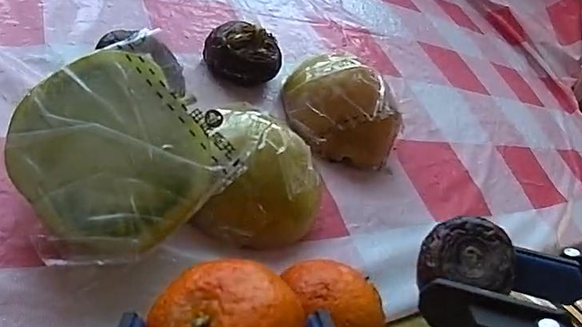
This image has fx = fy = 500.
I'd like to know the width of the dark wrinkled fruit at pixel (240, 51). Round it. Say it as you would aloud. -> Four centimetres
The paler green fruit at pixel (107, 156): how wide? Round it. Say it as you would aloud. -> Five centimetres
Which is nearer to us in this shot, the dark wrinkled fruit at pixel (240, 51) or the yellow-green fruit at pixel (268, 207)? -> The yellow-green fruit
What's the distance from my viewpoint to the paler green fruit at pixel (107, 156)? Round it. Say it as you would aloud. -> Fourteen centimetres
